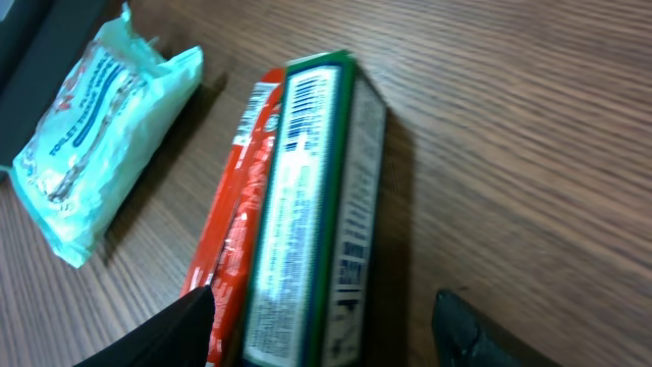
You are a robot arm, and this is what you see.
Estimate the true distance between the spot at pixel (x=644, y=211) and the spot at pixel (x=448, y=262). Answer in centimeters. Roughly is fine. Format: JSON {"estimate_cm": 5}
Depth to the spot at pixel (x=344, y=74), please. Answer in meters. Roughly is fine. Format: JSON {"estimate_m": 0.10}
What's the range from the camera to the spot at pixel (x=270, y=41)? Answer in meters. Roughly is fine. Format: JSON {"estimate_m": 0.16}
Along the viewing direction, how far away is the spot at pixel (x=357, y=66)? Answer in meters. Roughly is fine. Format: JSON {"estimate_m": 0.10}
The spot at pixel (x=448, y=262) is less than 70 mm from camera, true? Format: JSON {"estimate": false}
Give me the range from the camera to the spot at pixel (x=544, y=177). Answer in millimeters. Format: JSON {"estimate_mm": 96}
